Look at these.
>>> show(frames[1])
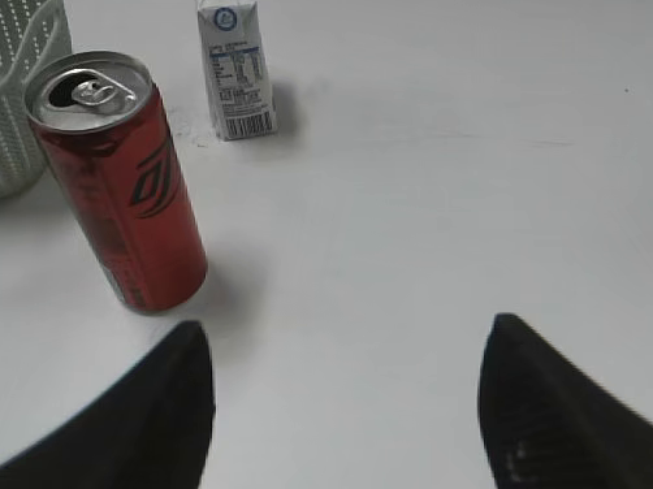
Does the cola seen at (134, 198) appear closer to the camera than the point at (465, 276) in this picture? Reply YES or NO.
YES
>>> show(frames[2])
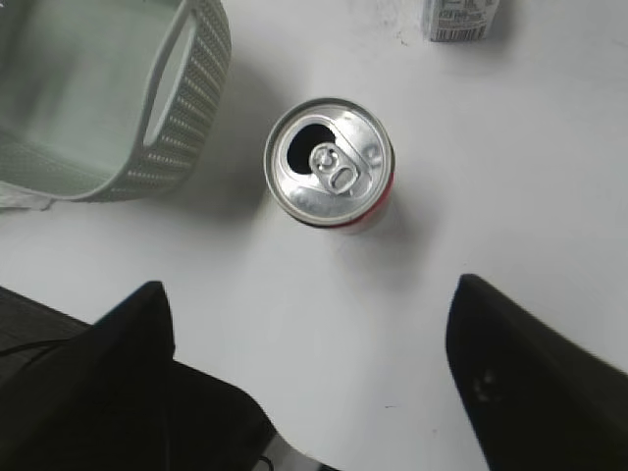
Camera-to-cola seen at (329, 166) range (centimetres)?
about 18.7cm
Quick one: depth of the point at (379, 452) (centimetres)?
about 31.2cm
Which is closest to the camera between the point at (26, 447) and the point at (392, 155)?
the point at (26, 447)
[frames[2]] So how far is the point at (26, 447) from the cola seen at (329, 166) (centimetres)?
about 14.1cm
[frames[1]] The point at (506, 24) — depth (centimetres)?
about 53.7cm
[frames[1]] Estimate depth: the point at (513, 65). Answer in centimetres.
about 50.1cm
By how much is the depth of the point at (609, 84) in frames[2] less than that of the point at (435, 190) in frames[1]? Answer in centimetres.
11.7cm
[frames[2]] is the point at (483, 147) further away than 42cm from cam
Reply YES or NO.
NO
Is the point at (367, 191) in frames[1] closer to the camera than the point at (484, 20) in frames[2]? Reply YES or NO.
NO
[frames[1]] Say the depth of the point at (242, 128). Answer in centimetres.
about 44.8cm
